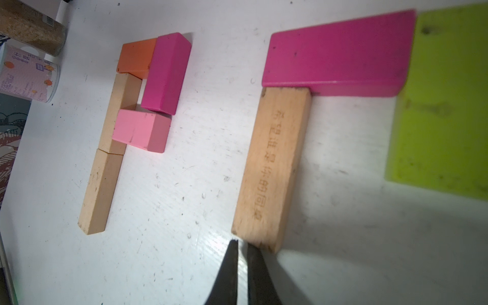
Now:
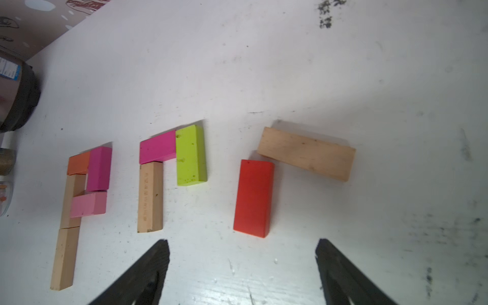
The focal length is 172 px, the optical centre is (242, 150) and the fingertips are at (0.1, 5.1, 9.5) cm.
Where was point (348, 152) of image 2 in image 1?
out of view
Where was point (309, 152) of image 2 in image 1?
out of view
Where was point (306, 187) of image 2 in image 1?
out of view
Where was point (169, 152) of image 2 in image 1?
[377, 76]
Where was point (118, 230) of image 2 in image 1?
[180, 193]
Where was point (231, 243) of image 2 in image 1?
out of view
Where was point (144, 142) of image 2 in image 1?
[286, 34]
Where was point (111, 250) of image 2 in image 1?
[165, 219]
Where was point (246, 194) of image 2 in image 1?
out of view
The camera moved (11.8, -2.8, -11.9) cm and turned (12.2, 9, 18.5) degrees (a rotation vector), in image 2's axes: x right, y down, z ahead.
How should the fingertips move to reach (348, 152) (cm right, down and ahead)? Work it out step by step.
Same point in image 1: out of view, so can't triangulate
Estimated depth: about 13.0 cm
Right of the camera = (x - centre x) * depth / focal length = (348 - 242) * 13.0 / 172 = 8.0 cm
Down from the camera = (y - centre y) * depth / focal length = (152 - 150) * 13.0 / 172 = 0.2 cm
From the fingertips = (right, down, depth) - fingertips = (8.0, 0.2, 13.0) - (0.1, 5.1, 9.5) = (7.9, -4.9, 3.5) cm
If I closed now, would that point be between the fingertips? no
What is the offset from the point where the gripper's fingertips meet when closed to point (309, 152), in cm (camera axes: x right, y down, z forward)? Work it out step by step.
Same point in image 1: out of view, so can't triangulate
Estimated depth: about 14.1 cm
Right of the camera = (x - centre x) * depth / focal length = (309 - 242) * 14.1 / 172 = 5.5 cm
Down from the camera = (y - centre y) * depth / focal length = (152 - 150) * 14.1 / 172 = 0.2 cm
From the fingertips = (right, down, depth) - fingertips = (5.5, 0.2, 14.1) - (0.1, 5.1, 9.5) = (5.4, -4.9, 4.6) cm
If I closed now, would that point be between the fingertips? no
